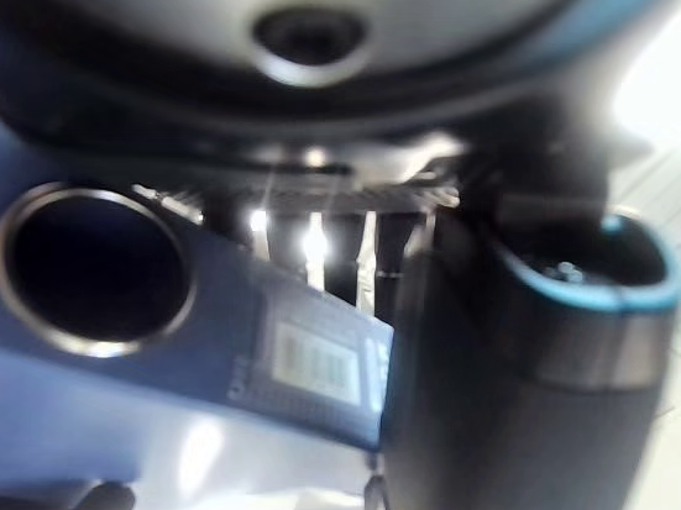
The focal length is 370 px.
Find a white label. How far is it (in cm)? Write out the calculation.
Location: (309, 362)
Edge pixels: (310, 390), (326, 339)
Size in the image = sqrt((326 - 310)^2 + (390 - 339)^2) = 53 px
Real size: about 1.2 cm
Depth = focal length * real size / size in the image = 370 * 1.2 / 53 = 8.4 cm
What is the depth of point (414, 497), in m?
0.069
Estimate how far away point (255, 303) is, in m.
0.077
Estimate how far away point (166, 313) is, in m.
0.062
